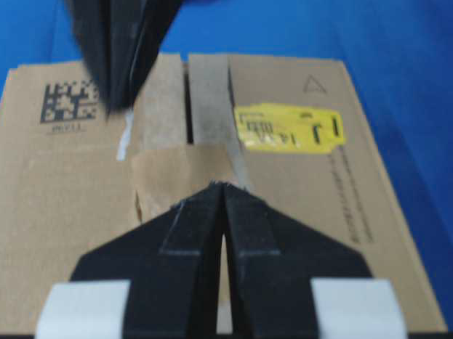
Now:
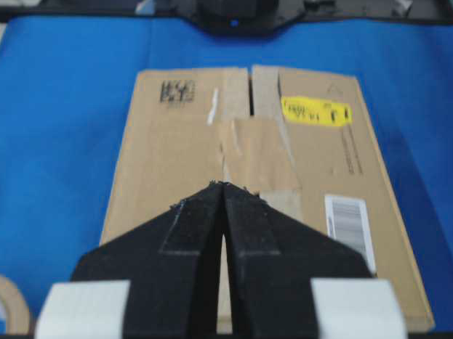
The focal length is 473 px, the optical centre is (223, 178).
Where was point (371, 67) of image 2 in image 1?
[350, 33]
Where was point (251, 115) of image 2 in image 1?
[189, 142]
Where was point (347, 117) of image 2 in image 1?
[337, 135]
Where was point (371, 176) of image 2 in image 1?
[384, 243]
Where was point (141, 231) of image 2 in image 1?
on the gripper
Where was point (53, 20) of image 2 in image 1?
out of view
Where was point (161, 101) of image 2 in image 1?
[43, 122]
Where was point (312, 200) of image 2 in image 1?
hidden
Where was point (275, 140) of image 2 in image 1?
hidden
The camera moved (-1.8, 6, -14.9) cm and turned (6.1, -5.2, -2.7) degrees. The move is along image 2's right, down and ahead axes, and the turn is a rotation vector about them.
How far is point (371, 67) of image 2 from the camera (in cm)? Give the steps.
Same point in image 1: (350, 33)
Lens distortion: small
Corrected for the turn = (350, 33) rotated by (-6.1, 5.2, 2.7) degrees = (399, 90)
Shift in x = 399 - 371 = 28 px
Pixels from centre = 399 - 223 = 176 px
Depth = (focal length × move right - pixels from centre × move ahead) / shift = (473 × (-1.8) - 176 × (-14.9)) / 28 = (-851.4 - (-2622.4)) / 28 = 1771 / 28 = 63.2 cm
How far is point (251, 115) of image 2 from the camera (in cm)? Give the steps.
Same point in image 1: (189, 142)
Lens distortion: small
Corrected for the turn = (189, 142) rotated by (-6.1, 5.2, 2.7) degrees = (233, 192)
Shift in y = 192 - 115 = 77 px
Pixels from centre = 192 - 178 = 14 px
Depth = (focal length × move down - pixels from centre × move ahead) / shift = (473 × 6 - 14 × (-14.9)) / 77 = (2838 - (-208.6)) / 77 = 3046.6 / 77 = 39.6 cm
